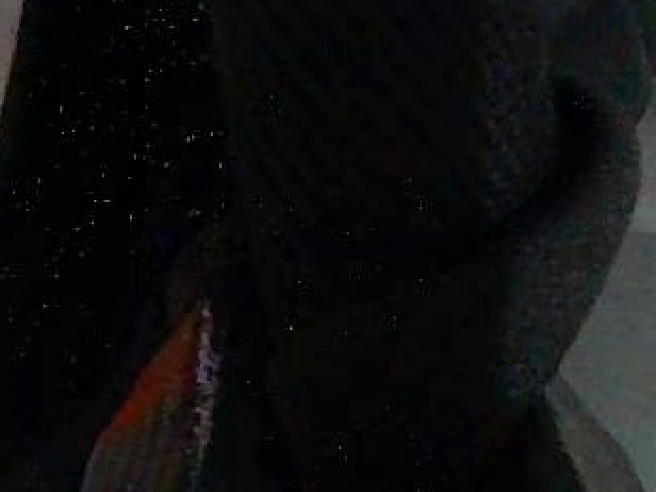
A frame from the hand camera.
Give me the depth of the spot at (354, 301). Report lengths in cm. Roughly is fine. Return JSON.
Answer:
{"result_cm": 6}
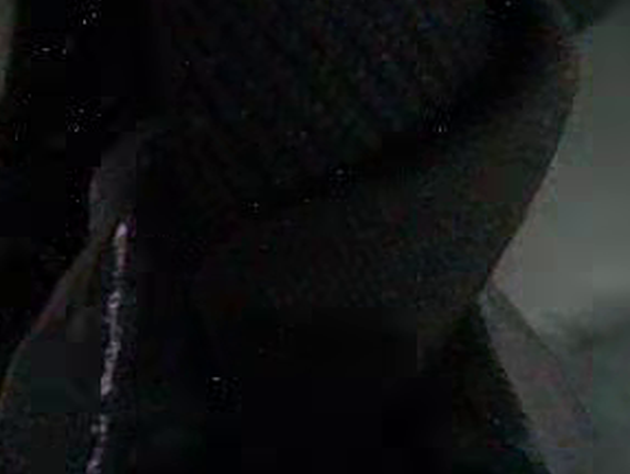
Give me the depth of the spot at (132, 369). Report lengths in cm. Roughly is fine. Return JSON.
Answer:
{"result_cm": 6}
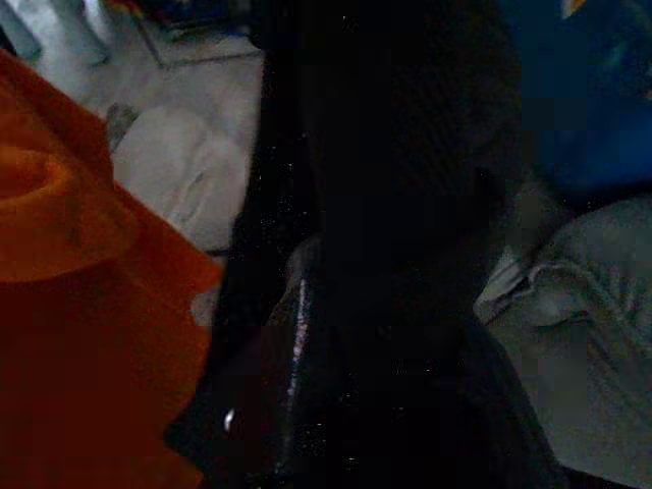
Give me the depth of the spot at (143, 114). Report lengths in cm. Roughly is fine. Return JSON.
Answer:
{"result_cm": 107}
